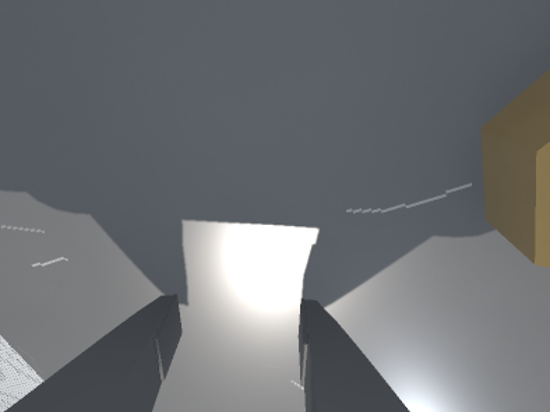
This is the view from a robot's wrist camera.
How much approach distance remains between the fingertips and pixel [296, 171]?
That'd be 0.5 cm.

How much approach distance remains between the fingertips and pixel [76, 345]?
That'd be 0.9 cm.

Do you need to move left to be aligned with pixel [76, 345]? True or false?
True.

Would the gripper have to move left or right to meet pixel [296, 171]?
My answer: right.

